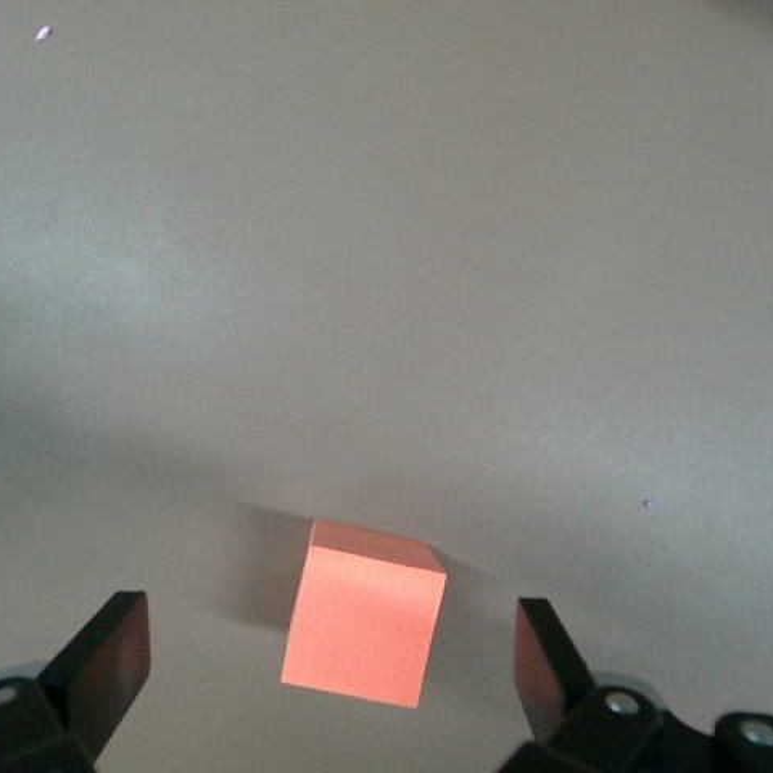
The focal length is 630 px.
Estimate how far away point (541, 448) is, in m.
0.332
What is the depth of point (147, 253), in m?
0.322
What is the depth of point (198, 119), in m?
0.324
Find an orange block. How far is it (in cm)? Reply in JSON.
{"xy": [372, 586], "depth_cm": 26.5}
